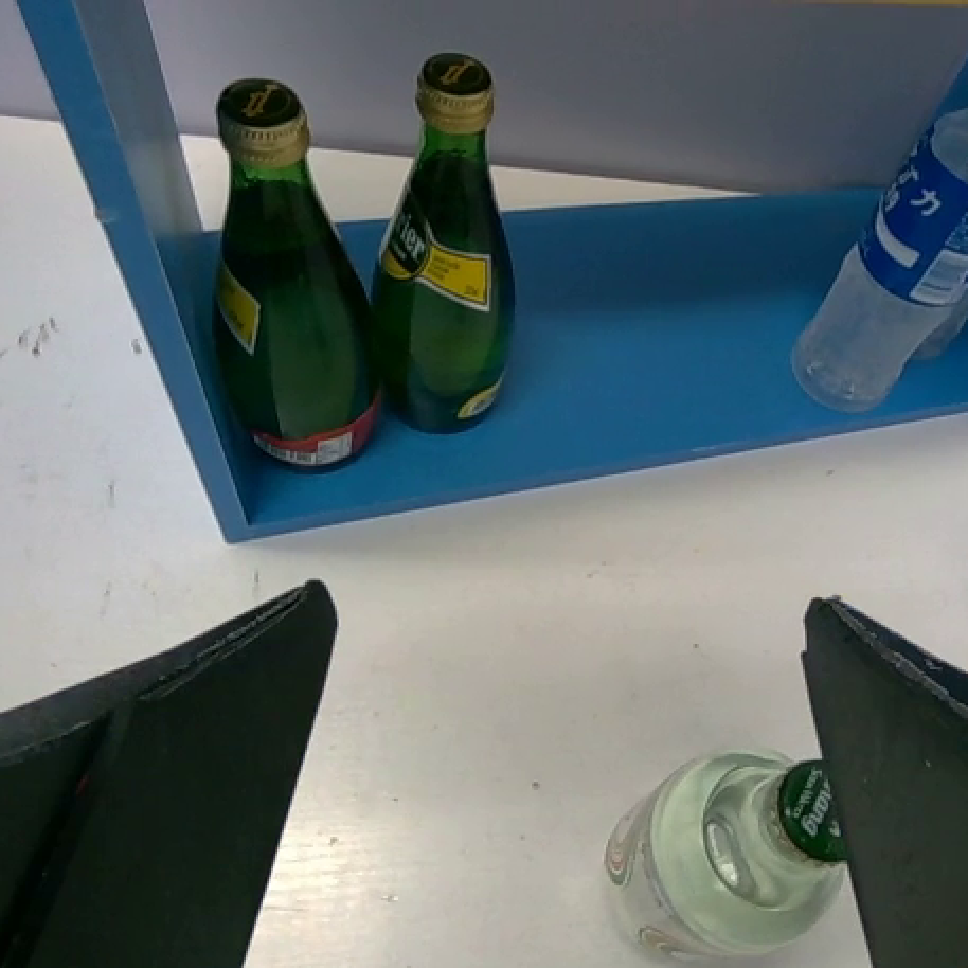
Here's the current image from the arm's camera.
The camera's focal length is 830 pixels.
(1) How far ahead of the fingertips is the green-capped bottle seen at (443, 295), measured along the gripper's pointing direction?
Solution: 21.9 cm
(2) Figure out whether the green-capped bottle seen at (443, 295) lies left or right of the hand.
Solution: left
